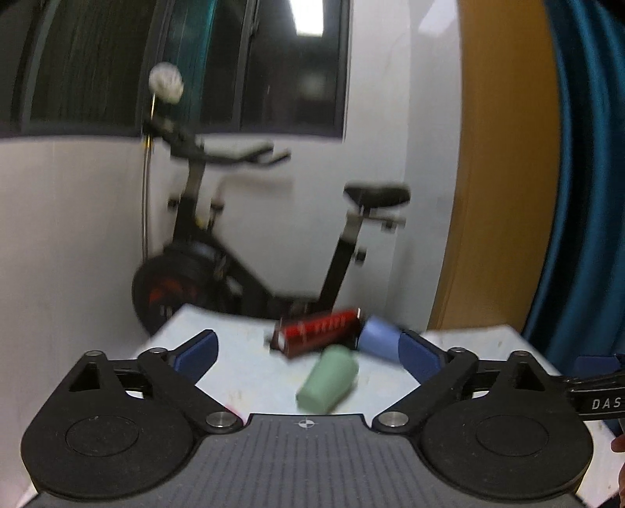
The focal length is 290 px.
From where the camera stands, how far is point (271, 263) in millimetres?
1297

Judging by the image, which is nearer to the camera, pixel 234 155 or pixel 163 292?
pixel 234 155

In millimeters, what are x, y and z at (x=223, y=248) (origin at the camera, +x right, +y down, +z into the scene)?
(-314, -54, 1001)

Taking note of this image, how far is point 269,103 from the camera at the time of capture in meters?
1.194

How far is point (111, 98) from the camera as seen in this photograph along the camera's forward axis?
101.4 cm

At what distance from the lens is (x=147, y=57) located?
3.471ft

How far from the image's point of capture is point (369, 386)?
1.574ft

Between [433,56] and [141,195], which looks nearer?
[433,56]

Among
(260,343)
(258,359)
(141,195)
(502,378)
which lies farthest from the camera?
(141,195)

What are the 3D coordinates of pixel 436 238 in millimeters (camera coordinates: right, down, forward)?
(355, -73, 786)

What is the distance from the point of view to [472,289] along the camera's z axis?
26.25 inches

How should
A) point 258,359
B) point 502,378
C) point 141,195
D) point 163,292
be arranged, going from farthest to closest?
point 141,195 → point 163,292 → point 258,359 → point 502,378

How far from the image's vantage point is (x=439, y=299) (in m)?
0.718

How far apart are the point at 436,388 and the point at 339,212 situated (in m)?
1.178

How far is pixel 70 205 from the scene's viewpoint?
726 millimetres

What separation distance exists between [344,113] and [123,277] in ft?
3.848

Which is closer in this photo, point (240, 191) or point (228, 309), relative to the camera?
point (228, 309)

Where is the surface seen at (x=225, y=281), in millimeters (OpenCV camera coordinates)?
(-314, 66, 1030)

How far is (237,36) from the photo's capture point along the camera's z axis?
111.4 cm

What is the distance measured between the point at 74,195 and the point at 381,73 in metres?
1.286

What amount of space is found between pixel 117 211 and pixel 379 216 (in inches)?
40.73

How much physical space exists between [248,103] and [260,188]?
0.435m

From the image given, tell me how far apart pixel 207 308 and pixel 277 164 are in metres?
0.648
